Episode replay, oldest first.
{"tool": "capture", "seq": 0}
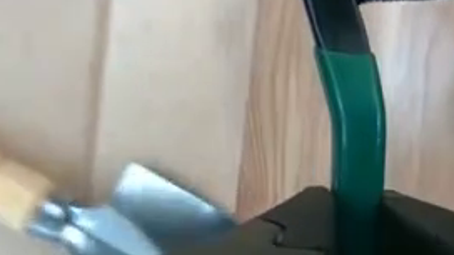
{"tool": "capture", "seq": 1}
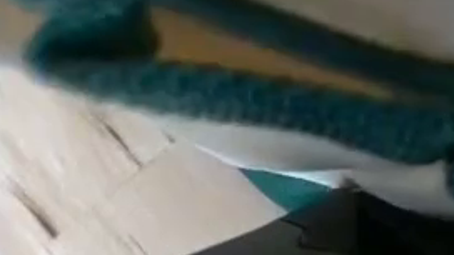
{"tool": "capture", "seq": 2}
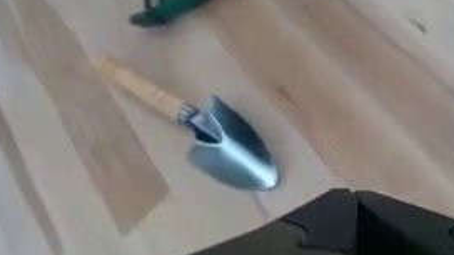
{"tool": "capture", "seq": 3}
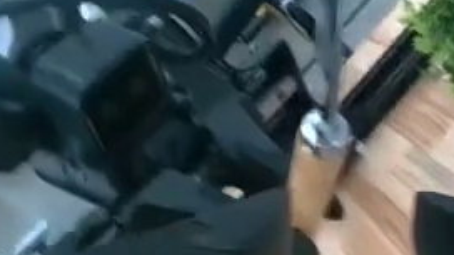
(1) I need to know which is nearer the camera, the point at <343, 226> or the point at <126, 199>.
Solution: the point at <126, 199>
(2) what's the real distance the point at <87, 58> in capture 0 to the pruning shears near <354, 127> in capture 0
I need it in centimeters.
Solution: 10.1 centimetres
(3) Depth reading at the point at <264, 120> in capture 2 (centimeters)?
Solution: 33.8 centimetres
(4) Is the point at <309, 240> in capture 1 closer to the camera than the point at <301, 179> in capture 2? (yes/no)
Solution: yes
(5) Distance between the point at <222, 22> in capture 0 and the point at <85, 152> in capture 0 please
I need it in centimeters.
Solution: 5.7 centimetres
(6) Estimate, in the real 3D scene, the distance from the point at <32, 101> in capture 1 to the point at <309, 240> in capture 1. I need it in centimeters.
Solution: 10.2 centimetres
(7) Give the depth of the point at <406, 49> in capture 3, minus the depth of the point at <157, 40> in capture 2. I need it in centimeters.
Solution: 24.2 centimetres
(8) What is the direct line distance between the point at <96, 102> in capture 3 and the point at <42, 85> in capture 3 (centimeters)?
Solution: 3.0 centimetres
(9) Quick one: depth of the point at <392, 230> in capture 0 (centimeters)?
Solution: 8.4 centimetres
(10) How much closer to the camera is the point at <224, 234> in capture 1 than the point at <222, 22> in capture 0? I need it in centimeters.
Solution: 2.4 centimetres
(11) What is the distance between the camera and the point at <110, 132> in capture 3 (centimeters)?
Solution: 26.2 centimetres
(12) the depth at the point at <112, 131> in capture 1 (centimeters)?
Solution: 14.7 centimetres
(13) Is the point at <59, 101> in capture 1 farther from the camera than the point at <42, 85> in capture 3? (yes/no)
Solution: no
